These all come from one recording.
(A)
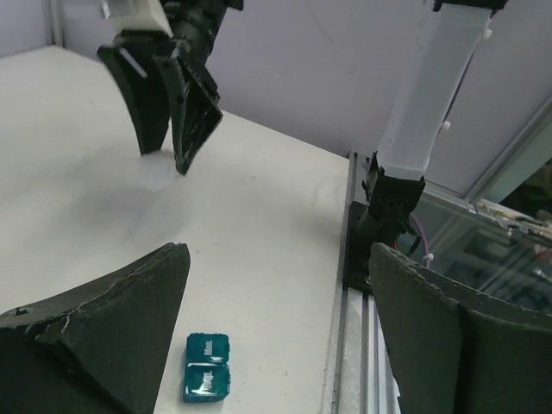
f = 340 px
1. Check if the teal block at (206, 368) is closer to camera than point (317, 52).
Yes.
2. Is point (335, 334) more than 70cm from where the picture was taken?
No.
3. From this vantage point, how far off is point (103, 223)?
~41.5cm.
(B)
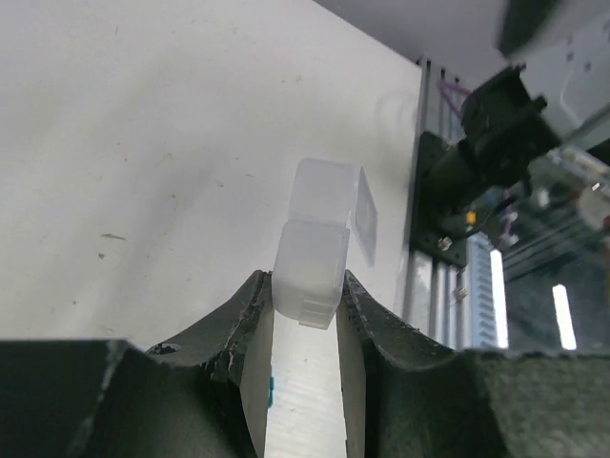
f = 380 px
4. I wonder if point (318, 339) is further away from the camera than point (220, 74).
No.
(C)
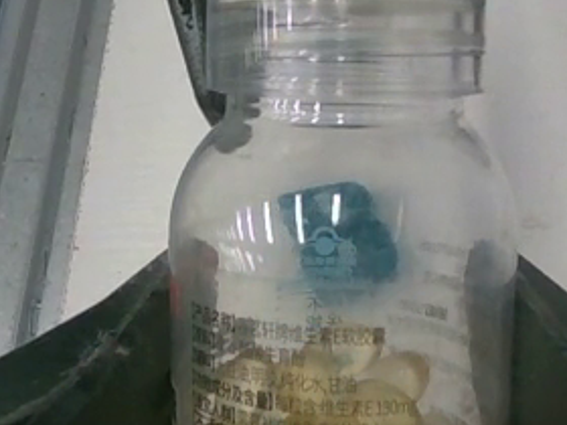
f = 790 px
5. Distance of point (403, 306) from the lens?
~9.4cm.
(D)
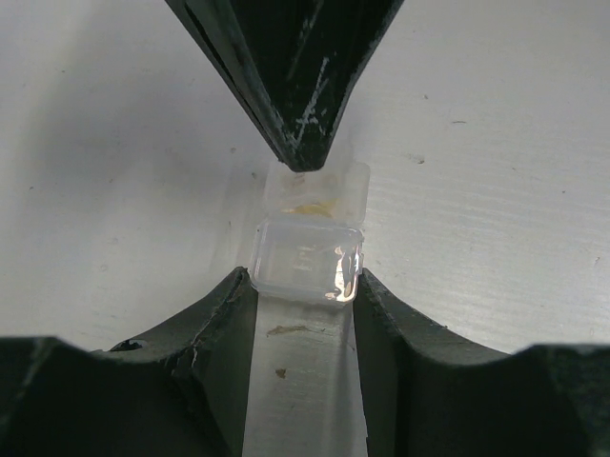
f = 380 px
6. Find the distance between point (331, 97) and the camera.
~10.5cm.
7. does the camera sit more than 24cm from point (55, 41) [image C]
Yes.
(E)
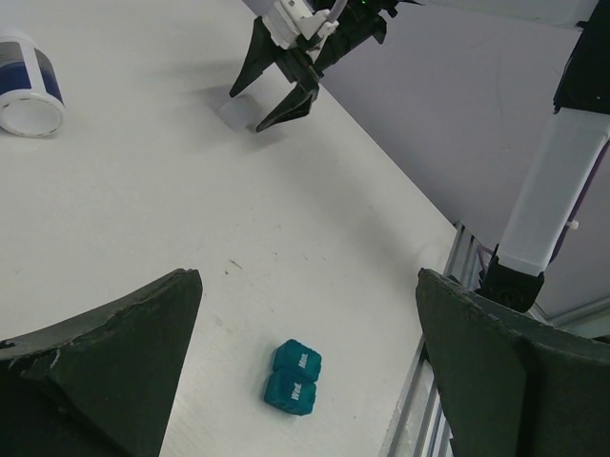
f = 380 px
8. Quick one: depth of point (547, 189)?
~41.2cm.
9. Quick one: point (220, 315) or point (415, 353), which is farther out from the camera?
Point (415, 353).
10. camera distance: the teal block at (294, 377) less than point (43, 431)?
No.
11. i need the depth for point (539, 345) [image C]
~10.1cm.
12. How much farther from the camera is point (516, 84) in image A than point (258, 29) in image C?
52.8cm.
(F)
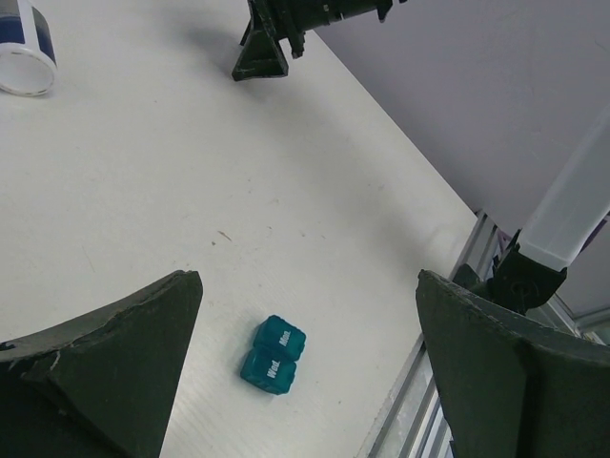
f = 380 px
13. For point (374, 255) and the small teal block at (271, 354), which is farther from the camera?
Point (374, 255).
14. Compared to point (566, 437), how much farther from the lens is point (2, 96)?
~25.2cm.
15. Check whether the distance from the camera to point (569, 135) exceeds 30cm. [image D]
No.
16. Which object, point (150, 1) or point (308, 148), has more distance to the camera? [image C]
Point (150, 1).
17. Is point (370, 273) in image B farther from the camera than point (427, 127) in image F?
No.
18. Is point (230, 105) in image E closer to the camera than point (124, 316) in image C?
No.
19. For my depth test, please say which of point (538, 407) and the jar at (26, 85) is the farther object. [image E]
The jar at (26, 85).
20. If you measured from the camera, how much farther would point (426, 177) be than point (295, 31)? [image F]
~23.3cm.
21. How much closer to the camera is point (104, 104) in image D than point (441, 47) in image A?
15.1cm.
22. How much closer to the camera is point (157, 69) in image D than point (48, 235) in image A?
18.9cm.
